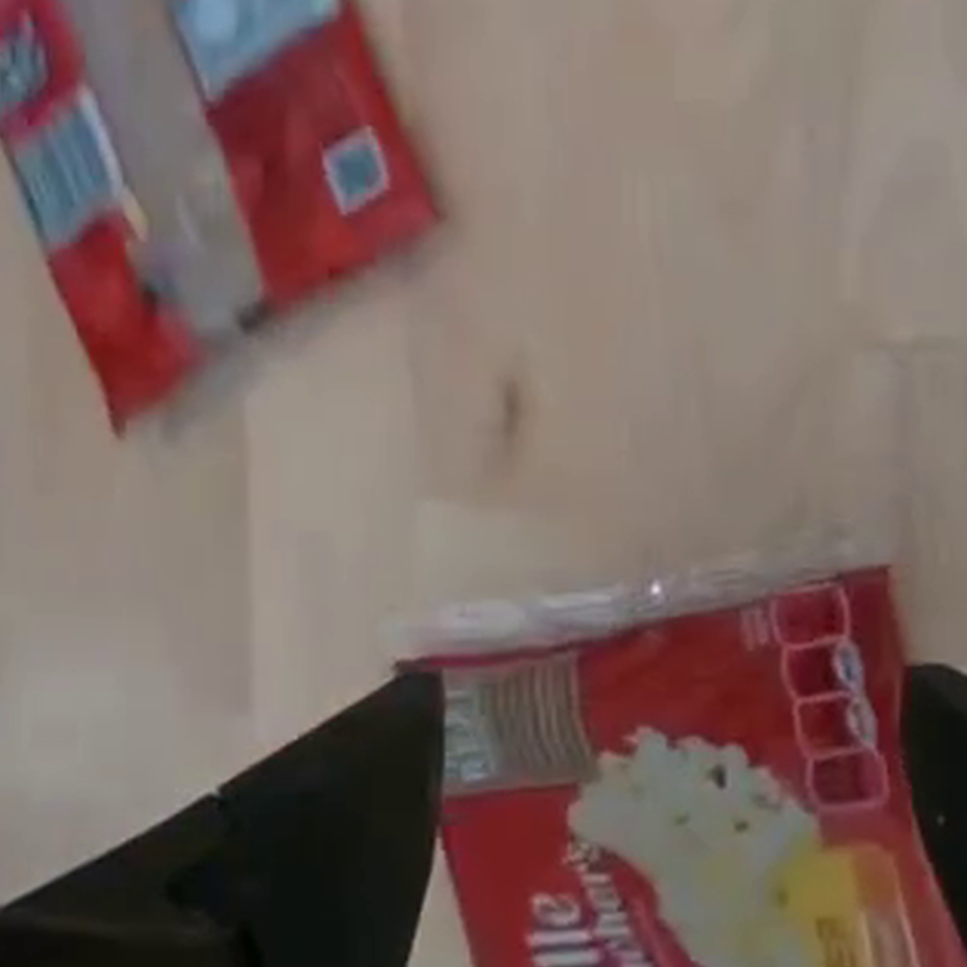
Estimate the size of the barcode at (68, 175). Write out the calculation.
Physical size ≈ 2.9 cm
Endpoints: (49, 119), (86, 226)
Size in pixels = √((86 - 49)² + (226 - 119)²) = 113 px
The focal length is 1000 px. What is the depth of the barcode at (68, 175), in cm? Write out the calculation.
Depth = focal length × physical size / size in pixels = 1000 × 2.9 / 113 = 25.7 cm
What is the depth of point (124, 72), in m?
0.23
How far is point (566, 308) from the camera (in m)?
0.21
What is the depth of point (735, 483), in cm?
19.6
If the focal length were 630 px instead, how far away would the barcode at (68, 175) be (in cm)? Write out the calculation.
Depth = focal length × physical size / size in pixels = 630 × 2.9 / 113 = 16.2 cm
